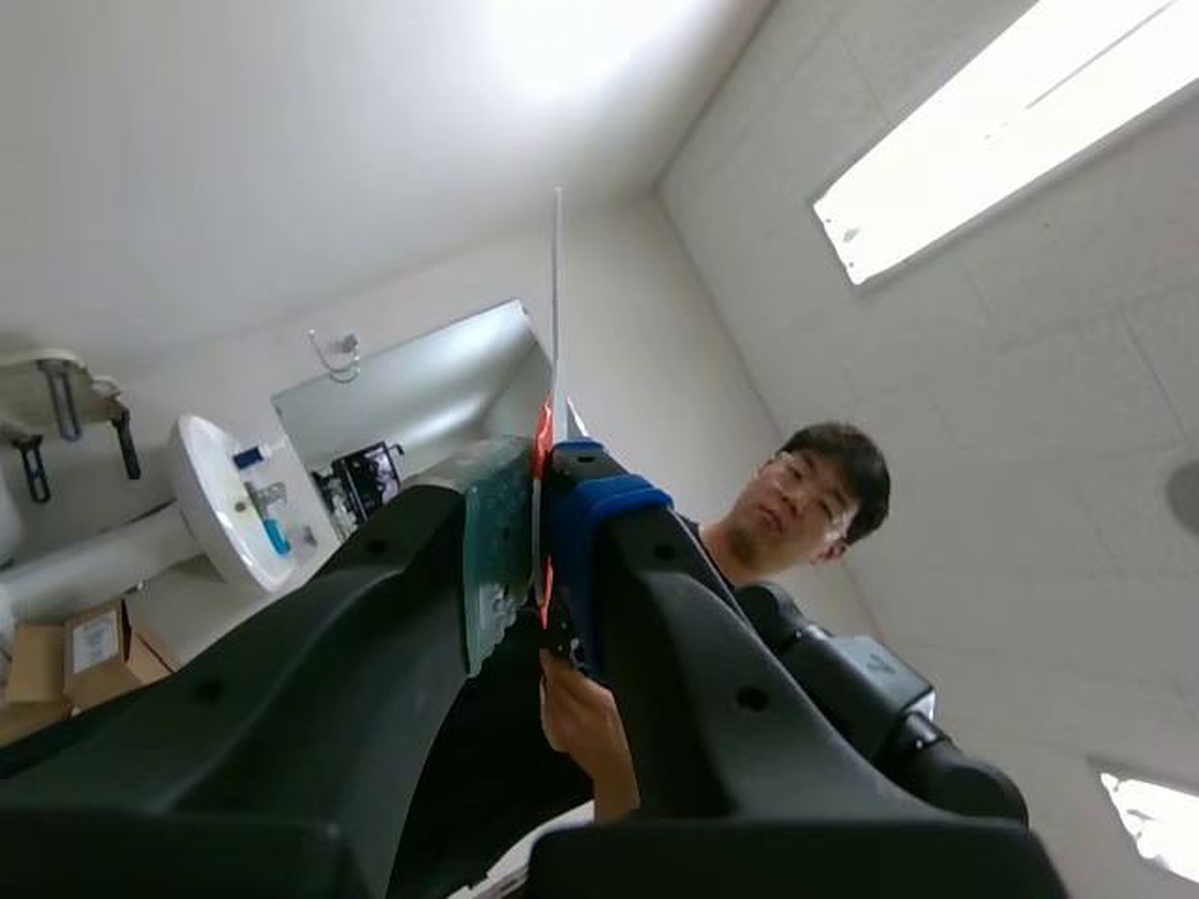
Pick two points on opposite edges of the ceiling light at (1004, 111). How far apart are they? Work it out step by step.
Physical size ~ 27.5 cm
Edge pixels: (972, 60), (1047, 179)
Apparent size = sqrt((1047 - 972)**2 + (179 - 60)**2) = 141 px
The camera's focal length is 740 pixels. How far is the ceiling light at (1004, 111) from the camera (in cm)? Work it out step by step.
Depth = focal length * physical size / apparent size = 740 * 27.5 / 141 = 144.3 cm
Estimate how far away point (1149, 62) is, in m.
1.17
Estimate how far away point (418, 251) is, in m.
2.22
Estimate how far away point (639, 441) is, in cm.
251.1
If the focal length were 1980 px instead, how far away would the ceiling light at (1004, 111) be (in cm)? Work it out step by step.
Depth = focal length * physical size / apparent size = 1980 * 27.5 / 141 = 386.2 cm
